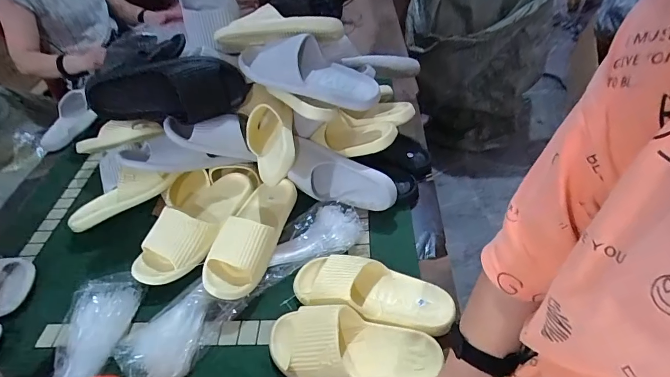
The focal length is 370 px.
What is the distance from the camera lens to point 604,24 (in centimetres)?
165.5

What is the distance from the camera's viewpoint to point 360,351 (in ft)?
1.729

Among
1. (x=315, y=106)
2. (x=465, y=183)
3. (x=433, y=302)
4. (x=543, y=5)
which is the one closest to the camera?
(x=433, y=302)

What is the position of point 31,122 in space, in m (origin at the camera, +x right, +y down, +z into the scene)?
(-1.061, -0.232, 1.283)

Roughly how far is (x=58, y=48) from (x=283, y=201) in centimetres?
117.8

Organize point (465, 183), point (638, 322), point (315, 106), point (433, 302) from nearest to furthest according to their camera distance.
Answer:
point (638, 322) < point (433, 302) < point (315, 106) < point (465, 183)

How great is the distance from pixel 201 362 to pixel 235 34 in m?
0.563

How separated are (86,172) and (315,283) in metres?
0.657

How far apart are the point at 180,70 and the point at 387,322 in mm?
549

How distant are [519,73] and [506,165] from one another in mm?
422

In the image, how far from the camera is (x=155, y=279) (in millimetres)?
623

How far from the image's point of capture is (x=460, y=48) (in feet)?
4.834

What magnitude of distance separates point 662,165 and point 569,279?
0.317 feet

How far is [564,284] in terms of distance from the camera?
257 millimetres

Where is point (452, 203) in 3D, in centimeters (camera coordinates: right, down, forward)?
(52.4, 6.5, 164.1)

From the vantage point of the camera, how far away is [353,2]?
1395mm

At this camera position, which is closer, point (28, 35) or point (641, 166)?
point (641, 166)

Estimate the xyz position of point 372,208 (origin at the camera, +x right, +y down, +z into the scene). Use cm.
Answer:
(7.4, 3.9, 72.1)

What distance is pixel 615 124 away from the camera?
0.226m

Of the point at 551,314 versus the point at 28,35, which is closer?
the point at 551,314

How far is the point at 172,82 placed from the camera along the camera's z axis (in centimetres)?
65.8

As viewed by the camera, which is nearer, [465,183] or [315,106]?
[315,106]

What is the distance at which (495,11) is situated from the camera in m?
1.418
